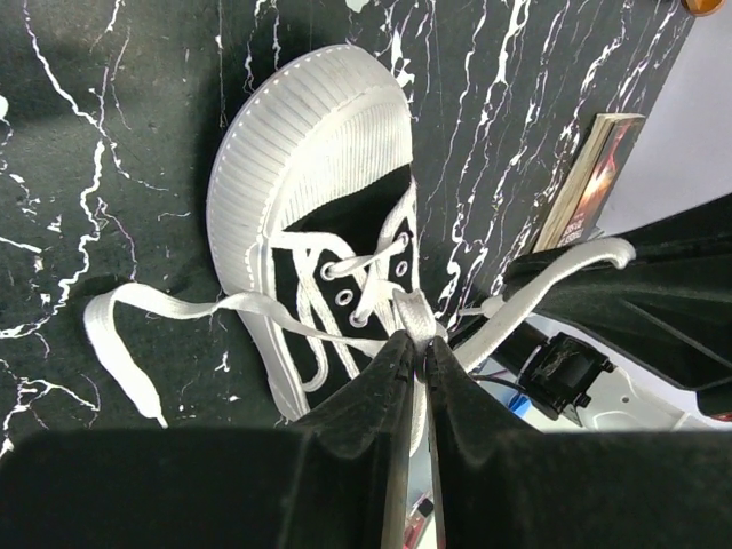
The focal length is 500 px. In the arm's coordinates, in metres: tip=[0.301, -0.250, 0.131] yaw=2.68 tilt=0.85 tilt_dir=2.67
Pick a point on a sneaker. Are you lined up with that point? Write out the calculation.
Sneaker: pixel (311, 217)
Where the gripper would land if lowered vertically: (246, 207)
Gap right in the image: about 0.019 m
Gap up in the image: about -0.012 m
Image right, in the arm's axes = (cos(yaw), sin(yaw)) = (cos(2.68), sin(2.68)) = (-0.895, 0.445)
Image up, in the arm's axes = (-sin(yaw), cos(yaw)) = (-0.445, -0.895)
Move = gap right * image right + gap up * image up = 0.019 * (-0.895, 0.445) + (-0.012) * (-0.445, -0.895) = (-0.012, 0.019) m
New position = tip + move = (0.301, -0.250) + (-0.012, 0.019) = (0.289, -0.231) m
Length of the move = sqrt((-0.012)^2 + 0.019^2) = 0.022 m
Lined up (within 0.02 m)? 0.022 >= 0.02, so no
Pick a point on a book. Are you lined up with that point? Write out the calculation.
Book: pixel (578, 188)
Where the gripper would land if lowered vertically: (246, 207)
Gap right in the image: about 0.357 m
Gap up in the image: about -0.222 m, after correcting for the viewing angle (in raw pixels, the point is above the landing spot)
Image right, in the arm's axes = (cos(yaw), sin(yaw)) = (cos(2.68), sin(2.68)) = (-0.895, 0.445)
Image up, in the arm's axes = (-sin(yaw), cos(yaw)) = (-0.445, -0.895)
Move = gap right * image right + gap up * image up = 0.357 * (-0.895, 0.445) + (-0.222) * (-0.445, -0.895) = (-0.221, 0.358) m
New position = tip + move = (0.301, -0.250) + (-0.221, 0.358) = (0.080, 0.108) m
Length of the move = sqrt((-0.221)^2 + 0.358^2) = 0.421 m
Lined up (within 0.02 m)? 0.421 >= 0.02, so no
